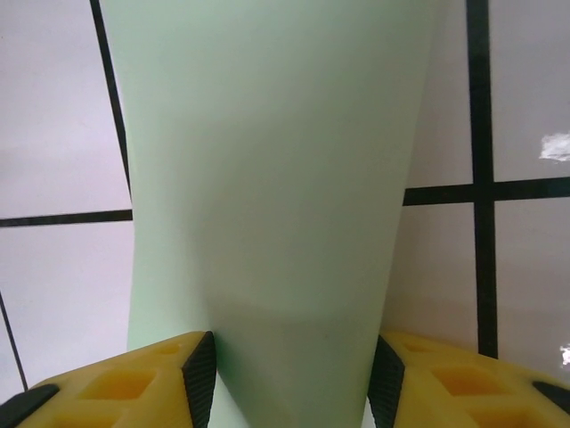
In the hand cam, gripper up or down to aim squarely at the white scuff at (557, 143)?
up
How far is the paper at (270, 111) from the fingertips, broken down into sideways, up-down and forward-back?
left by 6 millimeters, up by 58 millimeters and forward by 18 millimeters
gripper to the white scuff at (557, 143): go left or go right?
right
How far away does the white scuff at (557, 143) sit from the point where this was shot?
~67 millimeters
